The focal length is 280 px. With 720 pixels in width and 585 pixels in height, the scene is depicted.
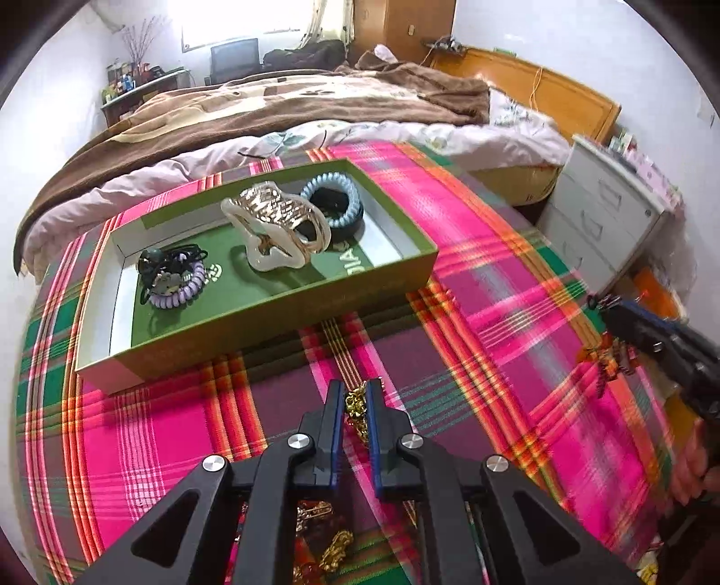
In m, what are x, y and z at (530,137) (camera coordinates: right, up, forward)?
(0.617, 0.632, 0.689)

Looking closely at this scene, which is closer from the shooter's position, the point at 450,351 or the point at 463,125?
the point at 450,351

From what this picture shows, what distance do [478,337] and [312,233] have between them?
5.00 inches

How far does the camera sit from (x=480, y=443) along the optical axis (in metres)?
0.13

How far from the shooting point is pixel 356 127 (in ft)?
1.69

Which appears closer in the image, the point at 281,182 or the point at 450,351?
the point at 450,351

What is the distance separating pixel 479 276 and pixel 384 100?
911mm

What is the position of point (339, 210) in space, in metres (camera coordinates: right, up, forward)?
(-0.015, 0.092, 0.230)

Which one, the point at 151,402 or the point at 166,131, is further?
the point at 166,131

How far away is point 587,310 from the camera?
19.6cm

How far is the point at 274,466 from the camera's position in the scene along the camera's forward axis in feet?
0.22

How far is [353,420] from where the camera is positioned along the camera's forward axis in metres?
0.14

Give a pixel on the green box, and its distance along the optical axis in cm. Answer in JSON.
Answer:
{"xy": [288, 311], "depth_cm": 14.8}

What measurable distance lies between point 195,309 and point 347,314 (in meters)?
0.11

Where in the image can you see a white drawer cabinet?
(599,215)

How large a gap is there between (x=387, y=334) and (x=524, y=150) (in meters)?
0.91

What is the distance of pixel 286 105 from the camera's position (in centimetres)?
63.7

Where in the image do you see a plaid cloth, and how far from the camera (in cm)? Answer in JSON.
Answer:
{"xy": [496, 280], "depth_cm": 20.4}

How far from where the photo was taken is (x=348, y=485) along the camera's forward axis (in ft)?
0.39

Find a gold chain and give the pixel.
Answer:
(355, 404)

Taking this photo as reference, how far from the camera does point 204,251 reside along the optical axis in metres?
0.18
